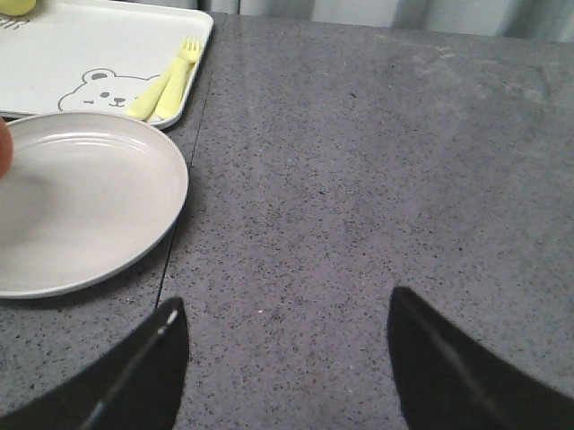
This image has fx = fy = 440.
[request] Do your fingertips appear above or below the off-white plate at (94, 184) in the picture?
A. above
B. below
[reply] B
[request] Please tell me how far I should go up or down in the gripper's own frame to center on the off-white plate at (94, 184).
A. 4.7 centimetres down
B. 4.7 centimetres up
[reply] A
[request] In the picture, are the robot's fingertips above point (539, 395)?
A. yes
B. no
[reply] A
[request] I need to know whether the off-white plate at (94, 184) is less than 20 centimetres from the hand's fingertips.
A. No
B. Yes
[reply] A
